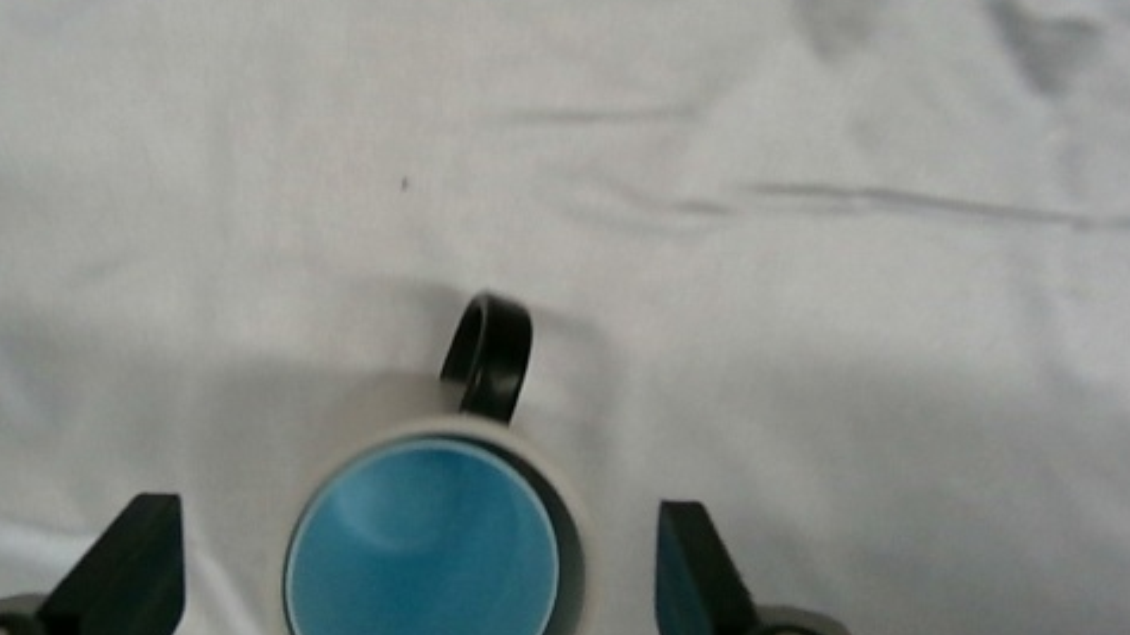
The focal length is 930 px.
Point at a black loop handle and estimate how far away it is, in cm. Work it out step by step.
Position in the image: (496, 336)
Endpoints: (471, 412), (504, 297)
Span in the image = √((504 - 471)² + (412 - 297)²) = 120 px
Real span ≈ 3.6 cm
Depth = focal length × real span / span in the image = 930 × 3.6 / 120 = 27.9 cm
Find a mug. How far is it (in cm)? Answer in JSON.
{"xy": [436, 595], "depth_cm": 28.7}
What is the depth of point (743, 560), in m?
0.356
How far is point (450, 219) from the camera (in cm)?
34.0
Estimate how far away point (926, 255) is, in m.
0.362
